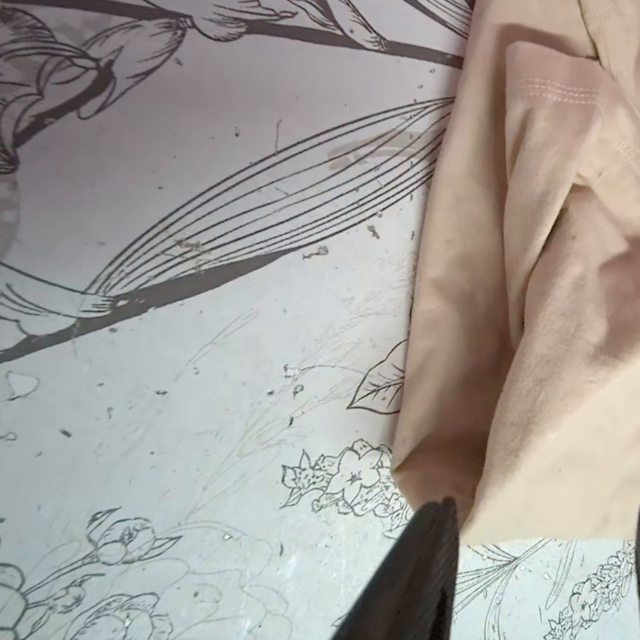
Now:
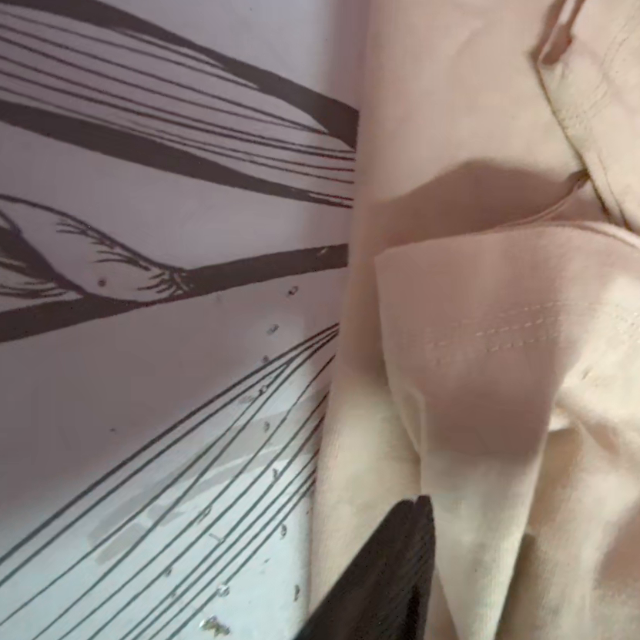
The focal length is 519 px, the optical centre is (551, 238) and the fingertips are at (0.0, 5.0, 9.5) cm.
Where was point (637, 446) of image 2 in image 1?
[625, 225]
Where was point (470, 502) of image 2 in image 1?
[544, 168]
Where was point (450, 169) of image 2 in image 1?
[522, 28]
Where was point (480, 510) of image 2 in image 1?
[547, 177]
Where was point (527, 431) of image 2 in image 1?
[575, 150]
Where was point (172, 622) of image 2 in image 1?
[355, 217]
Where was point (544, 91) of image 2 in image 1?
out of view
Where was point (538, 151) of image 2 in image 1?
[571, 34]
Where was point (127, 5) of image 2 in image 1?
out of view
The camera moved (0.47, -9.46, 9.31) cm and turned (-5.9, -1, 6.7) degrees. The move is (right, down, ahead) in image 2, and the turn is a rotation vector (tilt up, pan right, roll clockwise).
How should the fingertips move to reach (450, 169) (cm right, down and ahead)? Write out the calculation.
Same point in image 1: (522, 28)
Lens distortion: small, but non-square pixels can throw off triangulation
Depth by eye: about 13.4 cm
Right of the camera = (x - centre x) * depth / focal length = (450 - 551) * 13.4 / 519 = -2.6 cm
Down from the camera = (y - centre y) * depth / focal length = (169 - 238) * 13.4 / 519 = -1.8 cm
Offset = (right, down, depth) - fingertips = (-2.6, -1.8, 13.4) - (0.0, 5.0, 9.5) = (-2.6, -6.8, 3.9) cm
Between the fingers? no
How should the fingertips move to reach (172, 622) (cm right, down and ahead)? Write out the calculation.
Same point in image 1: (355, 217)
Lens distortion: small
With the camera's turn undone = (355, 217) rotated by (5.9, 1, -6.7) degrees = (360, 186)
Parallax in y = 186 - 622 = -436 px
Pixels from centre = 186 - 238 = -52 px
Depth = (focal length * move down - pixels from centre * move ahead) / parallax = (519 * (-9.46) - (-52) * 9.31) / (-436) = (-4909.74 - (-484.12)) / (-436) = -4425.62 / (-436) = 10.2 cm
Right of the camera: about -7.4 cm
Down from the camera: about 7.1 cm
Offset = (right, down, depth) - fingertips = (-7.4, 7.1, 10.2) - (0.0, 5.0, 9.5) = (-7.4, 2.1, 0.7) cm
Between the fingers? no
